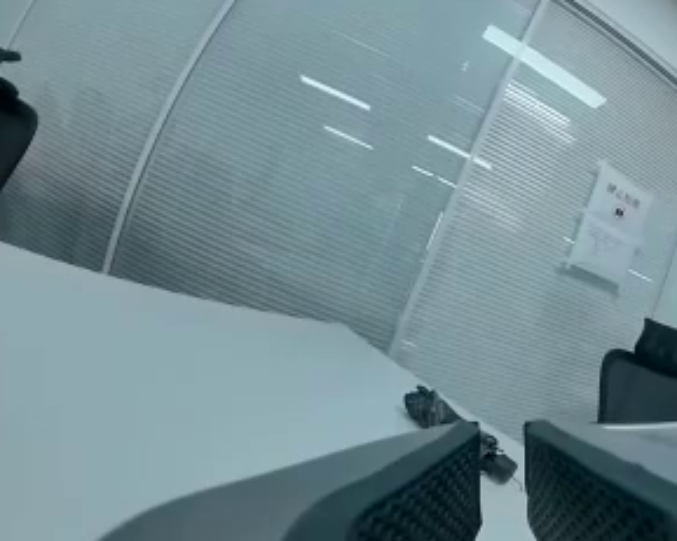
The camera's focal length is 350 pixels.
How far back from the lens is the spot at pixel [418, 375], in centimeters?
Along the camera's viewing axis, the spot at pixel [418, 375] is 125.7 centimeters out.
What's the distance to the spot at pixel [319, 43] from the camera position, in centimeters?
In camera coordinates, the spot at pixel [319, 43] has a depth of 118.1 centimeters.
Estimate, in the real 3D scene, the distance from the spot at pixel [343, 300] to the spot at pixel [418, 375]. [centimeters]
The spot at pixel [343, 300] and the spot at pixel [418, 375] sit about 38.2 centimeters from each other.
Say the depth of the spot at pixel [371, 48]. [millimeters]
The spot at pixel [371, 48] is at a depth of 1168 millimeters.
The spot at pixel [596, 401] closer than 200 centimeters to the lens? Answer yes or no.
Yes.
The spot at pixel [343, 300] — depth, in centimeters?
The spot at pixel [343, 300] lies at roughly 125.7 centimeters from the camera.
